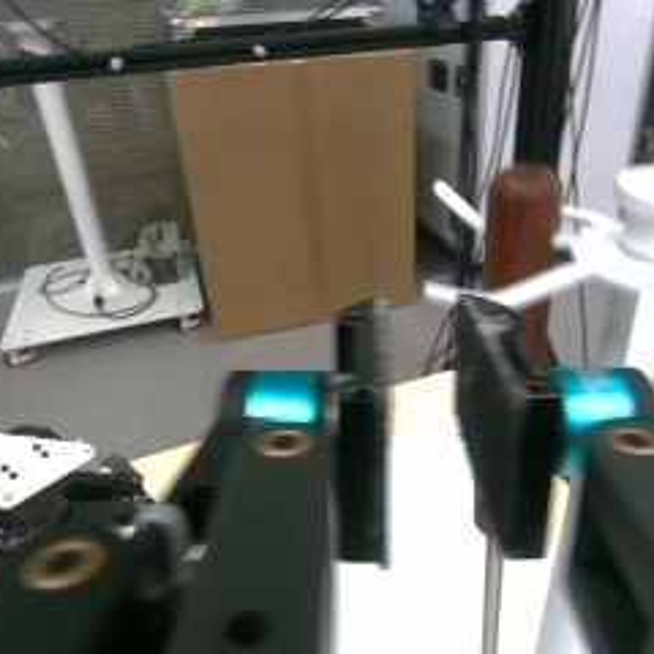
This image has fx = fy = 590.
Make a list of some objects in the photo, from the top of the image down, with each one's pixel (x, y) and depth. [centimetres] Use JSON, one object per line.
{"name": "cardboard box", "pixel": [301, 173], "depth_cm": 185.0}
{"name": "white wheeled stand", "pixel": [104, 301], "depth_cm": 215.7}

